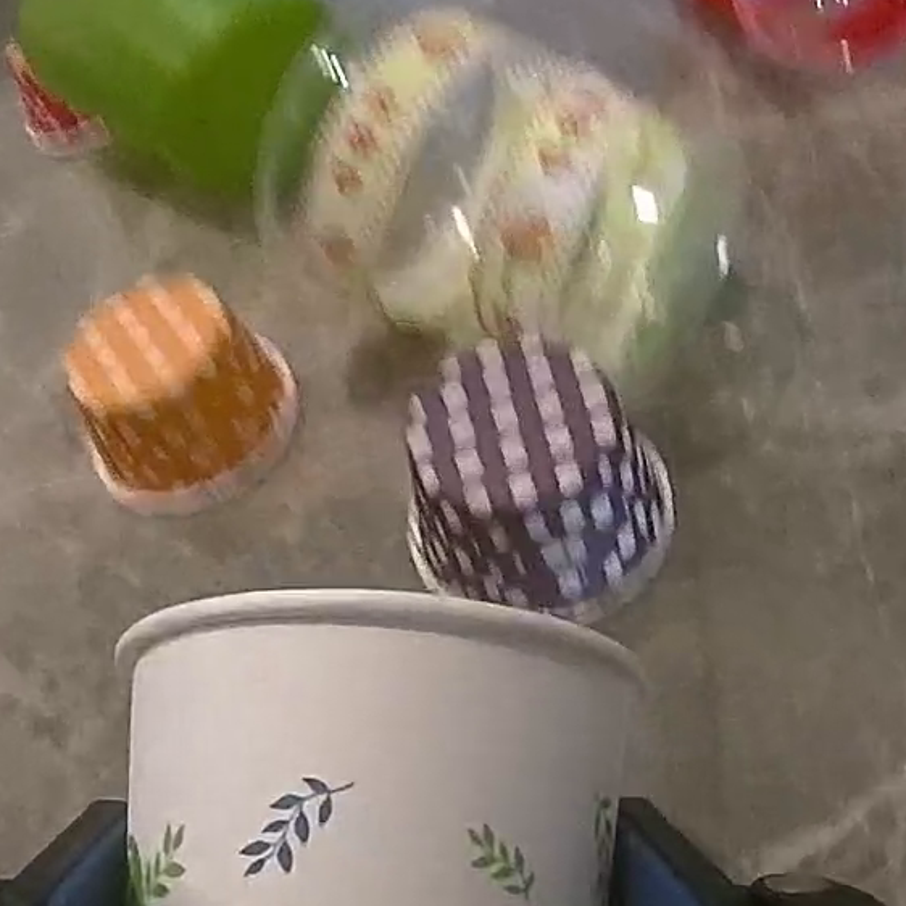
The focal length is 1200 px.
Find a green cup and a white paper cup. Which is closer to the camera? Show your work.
Green cup: pixel (155, 15), depth ~ 28.3 cm
White paper cup: pixel (369, 793), depth ~ 10.7 cm
Compare the depths: 10.7 < 28.3
Closer: white paper cup
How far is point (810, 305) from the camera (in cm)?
24.0
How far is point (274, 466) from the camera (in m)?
0.257
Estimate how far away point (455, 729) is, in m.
0.110
